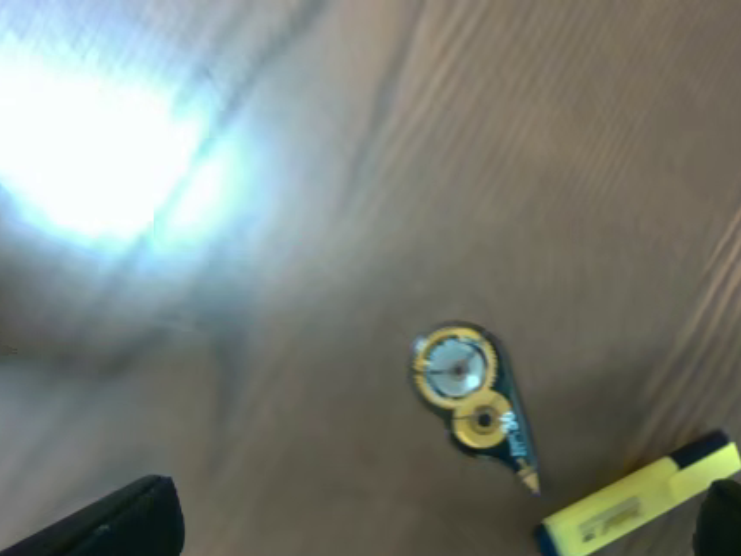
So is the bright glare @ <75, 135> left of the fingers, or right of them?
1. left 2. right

1

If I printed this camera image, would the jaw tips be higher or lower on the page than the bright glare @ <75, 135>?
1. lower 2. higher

1

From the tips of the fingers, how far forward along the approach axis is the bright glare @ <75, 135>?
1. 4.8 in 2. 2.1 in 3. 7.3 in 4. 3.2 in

3

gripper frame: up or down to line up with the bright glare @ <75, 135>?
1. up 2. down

1

